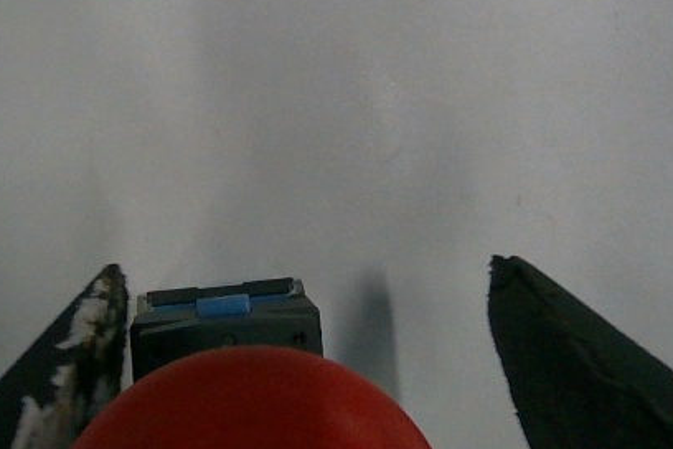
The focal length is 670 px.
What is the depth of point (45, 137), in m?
0.123
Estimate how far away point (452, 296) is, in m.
0.121
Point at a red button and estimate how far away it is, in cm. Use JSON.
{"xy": [249, 439], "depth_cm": 6.4}
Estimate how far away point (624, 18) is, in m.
0.134
